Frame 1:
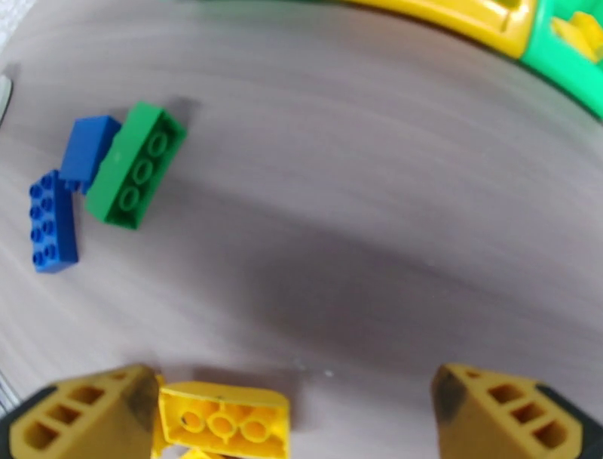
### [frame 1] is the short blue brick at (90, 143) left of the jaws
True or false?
true

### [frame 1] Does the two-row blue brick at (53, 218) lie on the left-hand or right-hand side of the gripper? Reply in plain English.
Easy: left.

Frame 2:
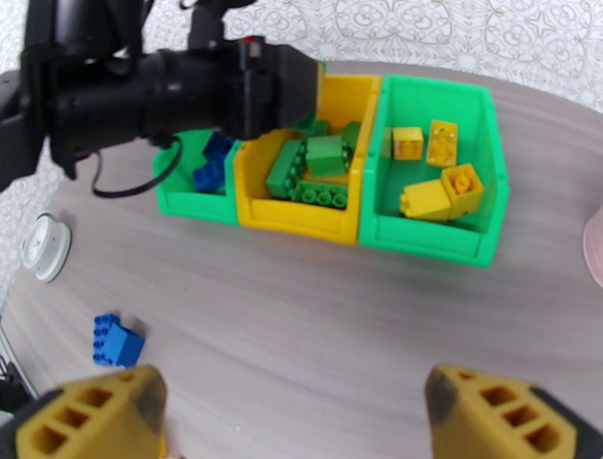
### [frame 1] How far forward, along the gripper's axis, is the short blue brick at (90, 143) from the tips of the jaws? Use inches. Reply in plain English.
3.5 inches.

